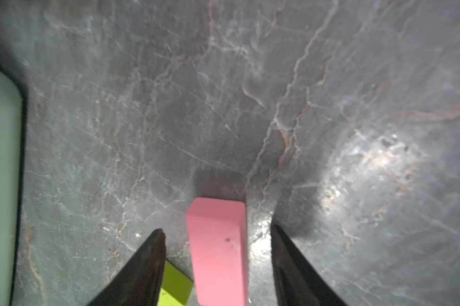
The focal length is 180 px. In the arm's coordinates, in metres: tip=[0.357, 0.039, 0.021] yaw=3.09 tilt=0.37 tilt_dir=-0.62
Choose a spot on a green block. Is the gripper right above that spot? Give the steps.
Green block: at (176, 287)
Going straight down, the gripper lands at: (224, 227)
Error right in the picture ≈ -0.030 m
Error up in the picture ≈ -0.045 m
Picture right, in the arm's axes = (cos(yaw), sin(yaw)) = (cos(3.09), sin(3.09)) = (-0.999, 0.052)
Picture up, in the arm's axes = (-sin(yaw), cos(yaw)) = (-0.052, -0.999)
Move = error right · picture right + error up · picture up = -0.030 · (-0.999, 0.052) + (-0.045) · (-0.052, -0.999) = (0.032, 0.043) m
New position = tip + move = (0.357, 0.039) + (0.032, 0.043) = (0.389, 0.082) m
Distance to move = √(0.032² + 0.043²) = 0.054 m
Lined up (within 0.02 m)? 0.054 ≥ 0.02, so no
